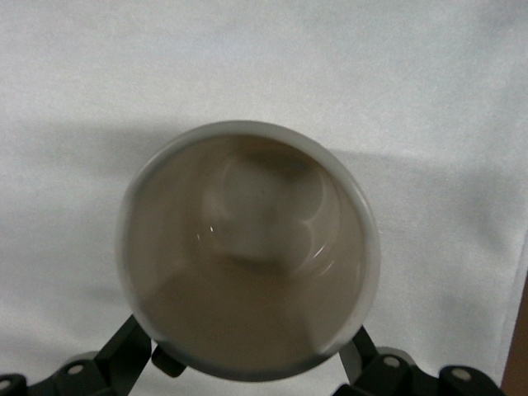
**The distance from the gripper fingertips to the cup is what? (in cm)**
3.7 centimeters

